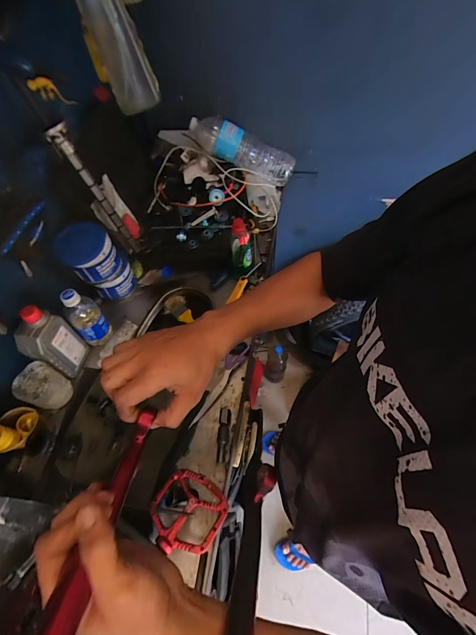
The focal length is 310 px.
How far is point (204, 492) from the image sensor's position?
1.766ft

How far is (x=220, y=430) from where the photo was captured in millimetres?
564

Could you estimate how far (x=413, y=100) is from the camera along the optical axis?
0.851 m

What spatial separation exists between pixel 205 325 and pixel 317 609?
126.0 centimetres

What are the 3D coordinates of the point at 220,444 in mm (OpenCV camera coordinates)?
(-31, 230, 555)

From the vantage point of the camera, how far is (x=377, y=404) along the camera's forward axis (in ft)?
0.858

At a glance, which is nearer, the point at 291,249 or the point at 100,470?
the point at 100,470

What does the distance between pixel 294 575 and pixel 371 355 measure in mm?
1263

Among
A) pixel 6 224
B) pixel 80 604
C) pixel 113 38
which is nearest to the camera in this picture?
pixel 80 604

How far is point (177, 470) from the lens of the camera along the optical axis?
0.529 m

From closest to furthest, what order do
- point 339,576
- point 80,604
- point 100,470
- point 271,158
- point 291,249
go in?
point 80,604 → point 339,576 → point 100,470 → point 271,158 → point 291,249

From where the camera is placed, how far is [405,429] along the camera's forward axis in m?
0.237

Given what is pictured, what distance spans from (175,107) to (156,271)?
45.7cm

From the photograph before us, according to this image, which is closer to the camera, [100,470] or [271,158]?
[100,470]

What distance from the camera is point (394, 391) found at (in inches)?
9.41

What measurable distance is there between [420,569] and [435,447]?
88 mm

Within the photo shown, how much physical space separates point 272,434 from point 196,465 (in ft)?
2.829

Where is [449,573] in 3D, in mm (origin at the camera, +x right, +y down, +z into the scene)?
(128, 154, 184)

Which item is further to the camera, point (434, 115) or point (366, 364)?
point (434, 115)

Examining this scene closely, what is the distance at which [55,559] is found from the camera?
0.745ft

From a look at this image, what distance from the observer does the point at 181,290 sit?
2.436 ft

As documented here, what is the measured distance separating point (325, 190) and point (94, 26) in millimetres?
779

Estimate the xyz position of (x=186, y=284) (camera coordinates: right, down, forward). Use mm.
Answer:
(-127, -82, 755)
